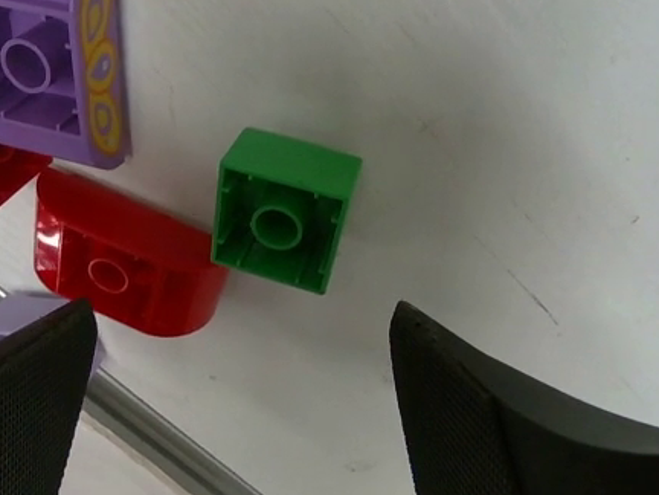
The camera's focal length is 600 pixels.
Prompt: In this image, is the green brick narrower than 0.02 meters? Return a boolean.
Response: false

